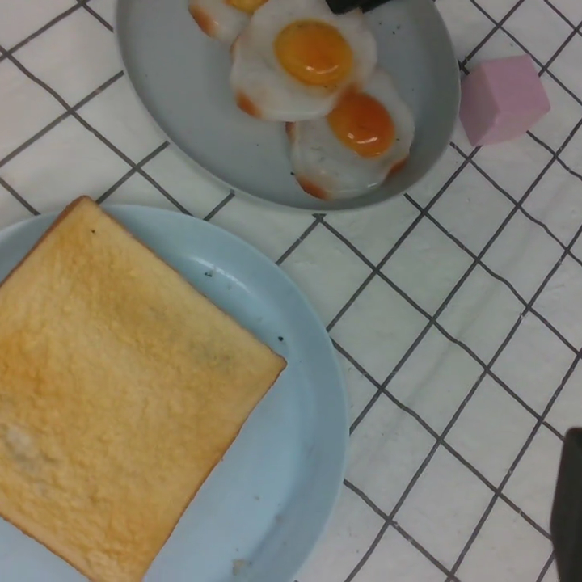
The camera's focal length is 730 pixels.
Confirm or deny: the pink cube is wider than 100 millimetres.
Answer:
No.
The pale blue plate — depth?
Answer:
~343 millimetres.
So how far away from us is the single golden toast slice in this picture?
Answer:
~278 millimetres.
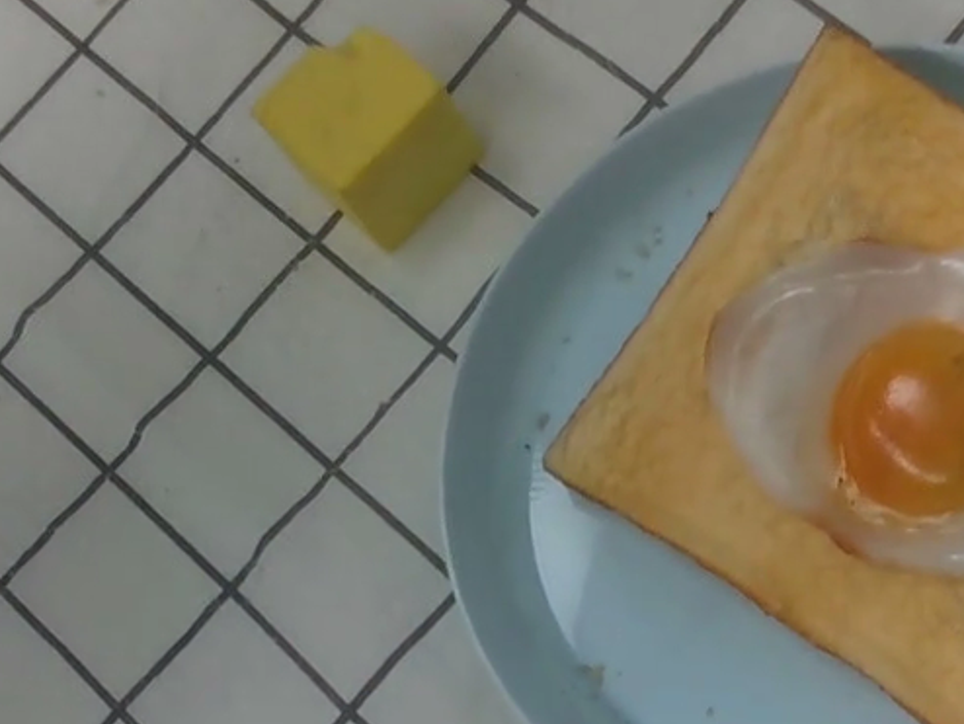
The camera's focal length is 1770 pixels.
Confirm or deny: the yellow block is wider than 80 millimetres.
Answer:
No.
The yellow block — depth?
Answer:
~422 millimetres.
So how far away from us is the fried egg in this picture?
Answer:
~364 millimetres.
